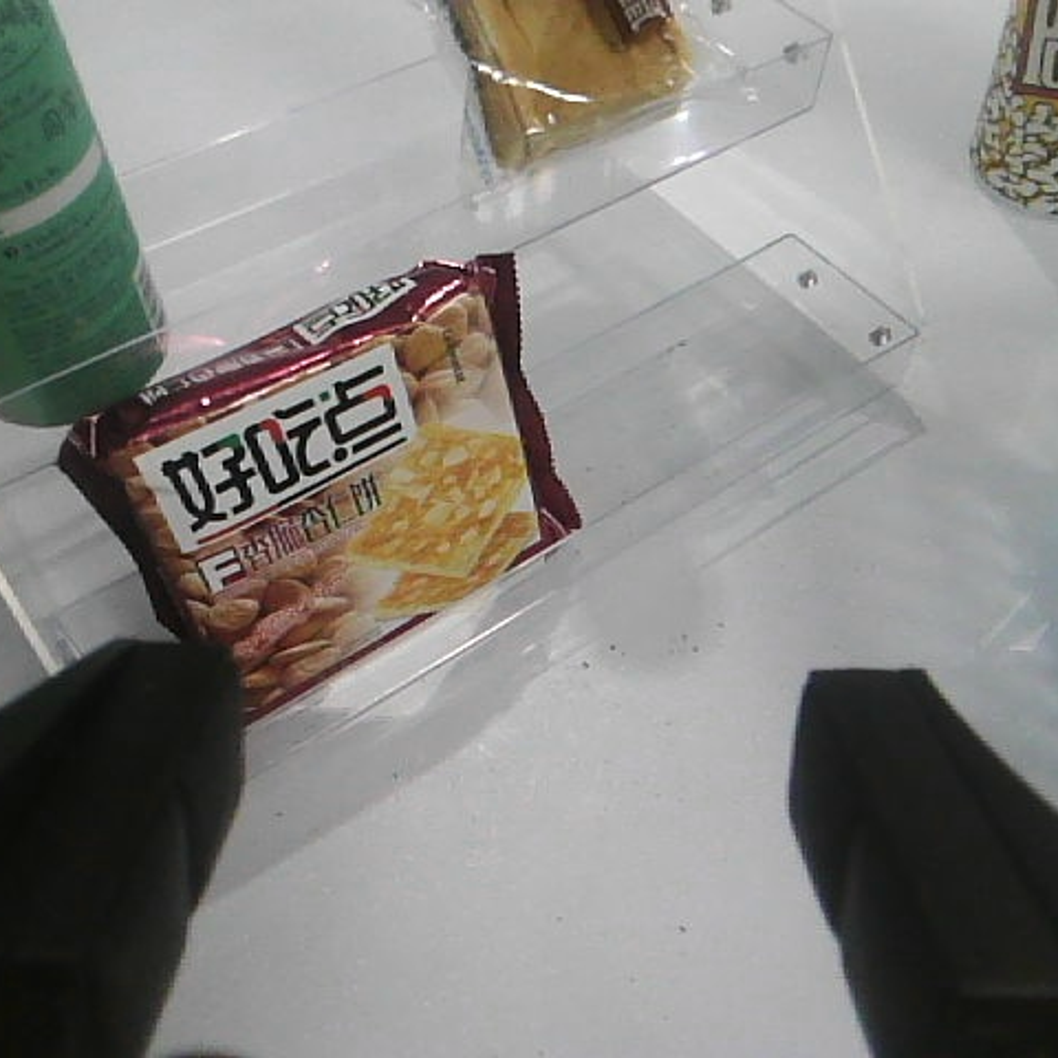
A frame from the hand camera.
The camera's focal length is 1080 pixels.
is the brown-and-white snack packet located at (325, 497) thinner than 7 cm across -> no
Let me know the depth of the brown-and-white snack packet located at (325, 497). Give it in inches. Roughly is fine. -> Depth: 13 in.
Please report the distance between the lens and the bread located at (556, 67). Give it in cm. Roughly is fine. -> Estimated at 37 cm.
